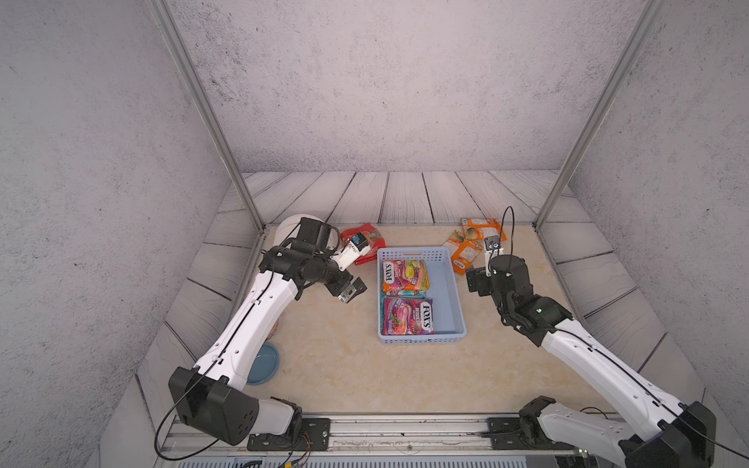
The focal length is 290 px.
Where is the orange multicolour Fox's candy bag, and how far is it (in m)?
(400, 277), 1.017 m
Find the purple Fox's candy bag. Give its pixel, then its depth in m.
(401, 316), 0.883 m
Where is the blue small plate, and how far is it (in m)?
(265, 368), 0.817 m
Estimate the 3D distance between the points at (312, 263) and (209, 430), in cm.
28.9
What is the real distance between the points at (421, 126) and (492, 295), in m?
0.59
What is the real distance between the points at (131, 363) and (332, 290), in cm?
45.5
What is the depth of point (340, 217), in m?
1.25
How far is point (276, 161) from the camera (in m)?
1.05
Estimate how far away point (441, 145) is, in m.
1.00
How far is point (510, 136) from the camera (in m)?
0.97
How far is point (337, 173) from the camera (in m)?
1.08
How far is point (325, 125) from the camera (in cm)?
94.7
